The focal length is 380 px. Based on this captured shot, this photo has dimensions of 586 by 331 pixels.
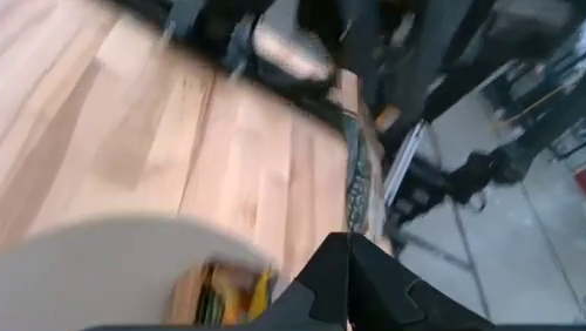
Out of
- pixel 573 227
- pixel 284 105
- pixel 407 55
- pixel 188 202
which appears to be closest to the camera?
pixel 407 55

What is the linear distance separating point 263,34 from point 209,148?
1.073 ft

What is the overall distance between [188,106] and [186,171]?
10.6cm

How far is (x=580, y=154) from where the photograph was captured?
4.55 meters

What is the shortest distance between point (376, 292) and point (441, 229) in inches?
104.97

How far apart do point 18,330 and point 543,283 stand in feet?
12.12

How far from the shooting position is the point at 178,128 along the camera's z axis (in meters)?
0.47

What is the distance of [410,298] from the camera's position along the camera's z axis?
65 millimetres

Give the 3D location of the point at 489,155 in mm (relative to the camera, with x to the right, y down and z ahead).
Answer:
(406, -21, 764)

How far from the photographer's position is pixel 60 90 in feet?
1.32

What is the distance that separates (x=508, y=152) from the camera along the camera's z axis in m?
0.74

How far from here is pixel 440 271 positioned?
220.1 cm

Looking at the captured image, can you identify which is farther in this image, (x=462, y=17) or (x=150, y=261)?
(x=150, y=261)

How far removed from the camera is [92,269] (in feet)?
1.04

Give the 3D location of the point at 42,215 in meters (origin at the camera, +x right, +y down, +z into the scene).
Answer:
(-0.207, 0.042, 0.321)

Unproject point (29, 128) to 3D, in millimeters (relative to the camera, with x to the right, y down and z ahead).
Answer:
(-240, -33, 359)

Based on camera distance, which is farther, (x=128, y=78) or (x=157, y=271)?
(x=128, y=78)

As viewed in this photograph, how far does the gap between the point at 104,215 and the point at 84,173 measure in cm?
4.7

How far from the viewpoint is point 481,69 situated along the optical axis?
0.58 meters

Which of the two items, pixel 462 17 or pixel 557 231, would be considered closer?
pixel 462 17

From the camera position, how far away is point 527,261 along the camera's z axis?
3.09 m

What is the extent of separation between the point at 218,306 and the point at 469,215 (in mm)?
3003

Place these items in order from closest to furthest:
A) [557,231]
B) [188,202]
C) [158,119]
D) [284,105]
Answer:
[188,202] < [158,119] < [284,105] < [557,231]
